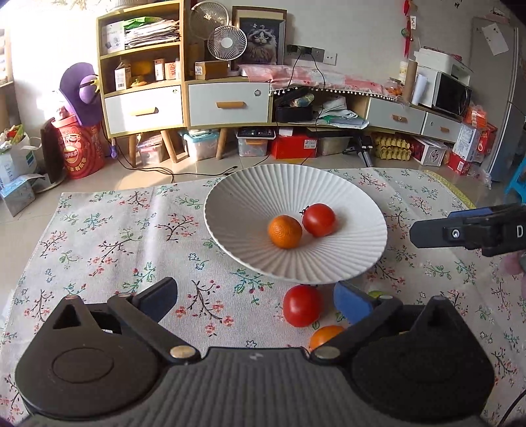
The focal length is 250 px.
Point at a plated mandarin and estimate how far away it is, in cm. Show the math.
Position in the image: (284, 232)
Endpoints: (268, 225), (301, 238)
Size in the image = √((301 − 268)² + (238 − 225)²) = 35 px
Physical size ≈ 3.8 cm
Depth = focal length × physical size / size in the image = 250 × 3.8 / 35 = 27.1 cm
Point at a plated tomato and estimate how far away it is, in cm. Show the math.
Position in the image: (319, 219)
Endpoints: (313, 204), (324, 236)
Size in the image = √((324 − 313)² + (236 − 204)²) = 34 px
Physical size ≈ 3.8 cm
Depth = focal length × physical size / size in the image = 250 × 3.8 / 34 = 27.9 cm
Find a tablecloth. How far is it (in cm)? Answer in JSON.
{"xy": [115, 243], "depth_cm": 26.3}
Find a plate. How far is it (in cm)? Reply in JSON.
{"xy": [250, 197], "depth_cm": 31.0}
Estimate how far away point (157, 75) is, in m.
0.923
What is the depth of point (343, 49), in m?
1.087
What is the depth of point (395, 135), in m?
1.268
